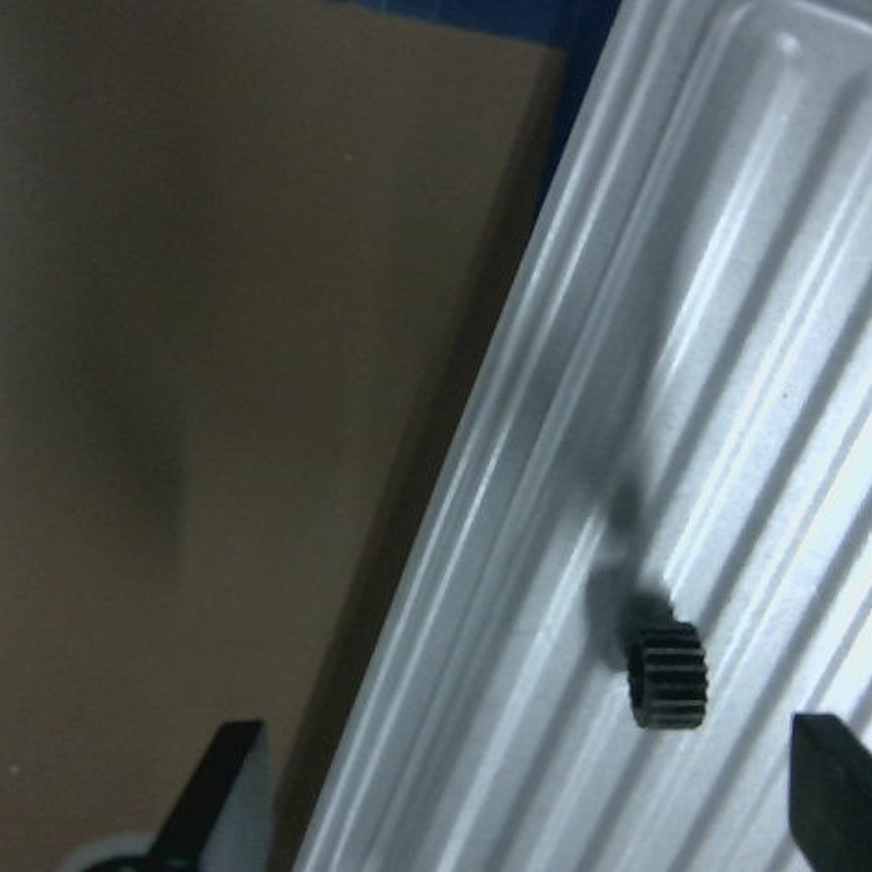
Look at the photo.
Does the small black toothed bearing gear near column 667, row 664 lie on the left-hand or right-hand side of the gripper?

From what I can see, right.

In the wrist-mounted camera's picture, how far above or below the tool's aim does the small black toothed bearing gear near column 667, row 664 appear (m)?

Nudge it 0.008 m up.

